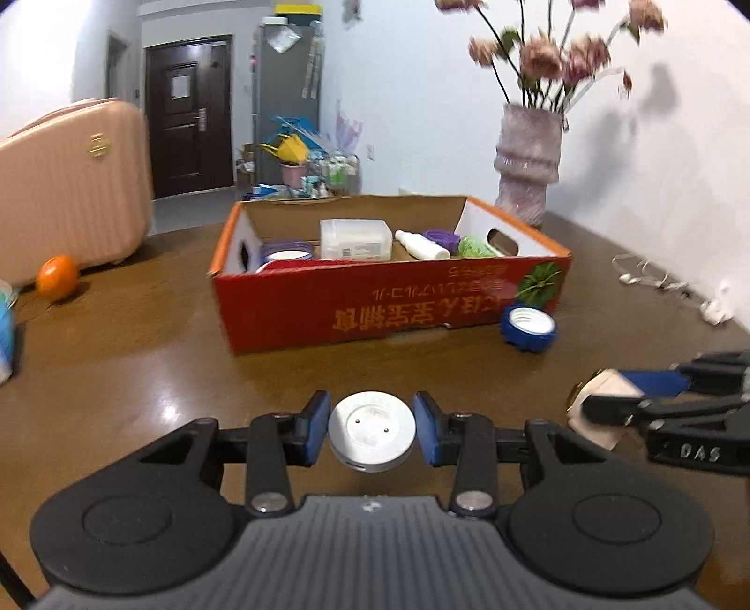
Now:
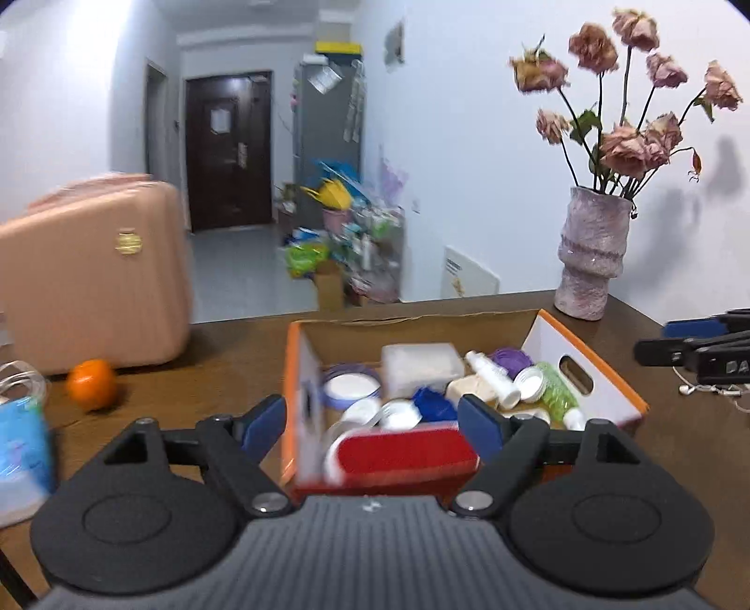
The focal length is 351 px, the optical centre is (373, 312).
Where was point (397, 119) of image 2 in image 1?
[353, 73]
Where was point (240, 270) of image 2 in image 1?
hidden
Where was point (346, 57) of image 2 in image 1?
[305, 17]
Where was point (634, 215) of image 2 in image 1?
[566, 127]
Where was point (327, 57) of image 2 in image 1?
[287, 18]
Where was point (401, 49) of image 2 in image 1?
[358, 7]
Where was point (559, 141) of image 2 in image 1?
[490, 64]
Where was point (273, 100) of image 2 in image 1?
[232, 63]
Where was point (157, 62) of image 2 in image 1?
[118, 32]
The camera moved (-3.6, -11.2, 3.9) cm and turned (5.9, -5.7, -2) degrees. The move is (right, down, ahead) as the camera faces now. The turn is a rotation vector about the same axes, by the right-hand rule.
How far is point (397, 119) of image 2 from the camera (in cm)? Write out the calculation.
Match in image 1: (353, 73)
Lens distortion: too large to triangulate
Depth by eye ~ 196.5 cm
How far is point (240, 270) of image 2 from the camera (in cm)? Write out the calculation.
Match in image 1: hidden, so can't triangulate
Depth by eye ~ 296.3 cm
